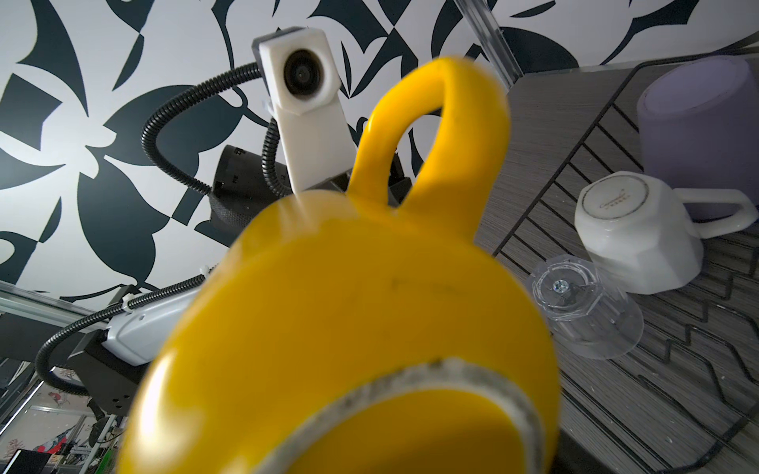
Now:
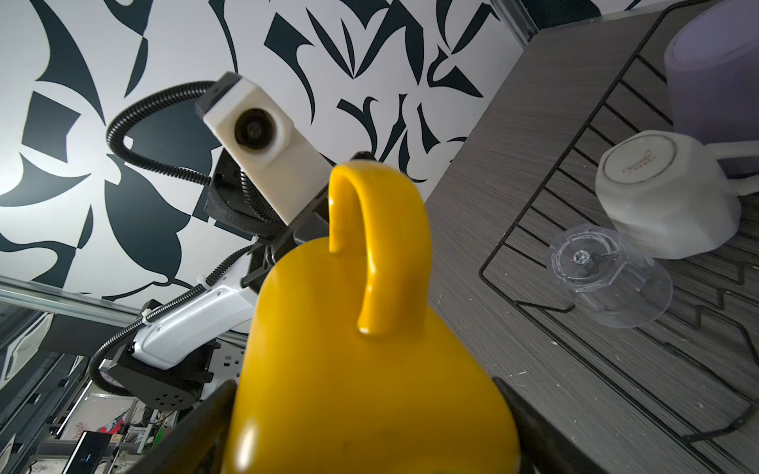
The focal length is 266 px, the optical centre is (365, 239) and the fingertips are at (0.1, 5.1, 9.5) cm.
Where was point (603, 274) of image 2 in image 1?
[581, 304]
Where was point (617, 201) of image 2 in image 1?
[594, 235]
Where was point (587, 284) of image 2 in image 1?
[565, 313]
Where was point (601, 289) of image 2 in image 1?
[578, 319]
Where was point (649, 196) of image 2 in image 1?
[623, 232]
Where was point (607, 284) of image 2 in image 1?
[585, 314]
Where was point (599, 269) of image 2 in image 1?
[576, 299]
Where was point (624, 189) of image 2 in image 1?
[601, 223]
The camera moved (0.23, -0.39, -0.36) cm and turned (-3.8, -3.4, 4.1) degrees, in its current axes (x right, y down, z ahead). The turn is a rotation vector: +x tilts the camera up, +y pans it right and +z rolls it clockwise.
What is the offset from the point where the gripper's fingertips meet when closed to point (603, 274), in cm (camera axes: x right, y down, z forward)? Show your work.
In image 1: (581, 304)
Lens distortion: small
Corrected for the turn = (581, 304) rotated by (3.8, 3.4, -4.1) degrees = (609, 272)
Parallax in x = 609 - 603 = 6 px, too small to triangulate
Depth: about 23.4 cm
Right of the camera: about 21.1 cm
Down from the camera: about 2.9 cm
From the fingertips = (right, down, depth) - fingertips = (21.1, 2.9, 23.4) - (0.1, 5.1, 9.5) = (21.0, -2.2, 13.9) cm
Between the fingers? no
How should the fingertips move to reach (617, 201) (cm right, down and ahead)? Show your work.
In image 1: (594, 235)
Lens distortion: small
Corrected for the turn = (594, 235) rotated by (3.8, 3.4, -4.1) degrees = (623, 199)
Parallax in x = 623 - 617 = 6 px, too small to triangulate
Depth: about 23.0 cm
Right of the camera: about 21.9 cm
Down from the camera: about -3.1 cm
From the fingertips = (right, down, depth) - fingertips = (21.9, -3.1, 23.0) - (0.1, 5.1, 9.5) = (21.8, -8.2, 13.5) cm
Between the fingers? no
